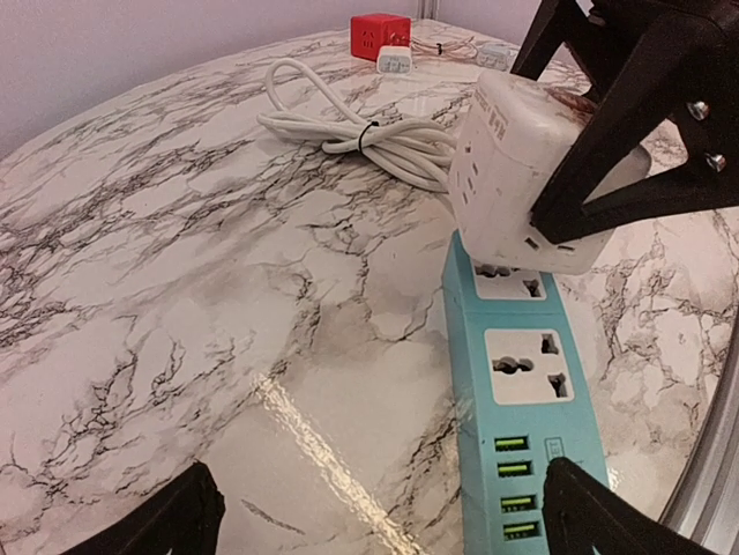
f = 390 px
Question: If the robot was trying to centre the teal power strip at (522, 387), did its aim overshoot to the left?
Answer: yes

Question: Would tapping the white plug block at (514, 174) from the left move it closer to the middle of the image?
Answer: no

